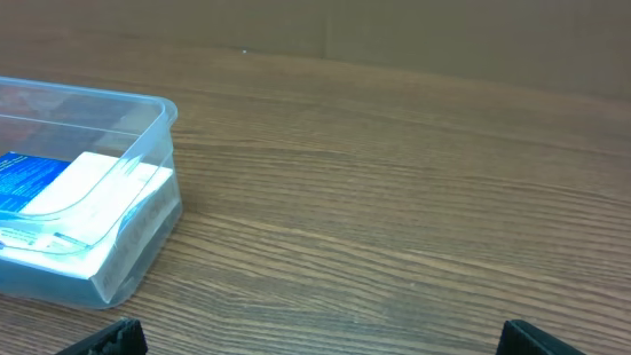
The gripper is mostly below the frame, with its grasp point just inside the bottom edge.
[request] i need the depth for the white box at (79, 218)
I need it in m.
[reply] About 0.211 m
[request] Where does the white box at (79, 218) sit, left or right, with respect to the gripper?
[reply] Left
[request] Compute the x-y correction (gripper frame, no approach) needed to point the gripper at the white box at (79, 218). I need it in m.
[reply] 0.136 m to the left, 0.024 m down
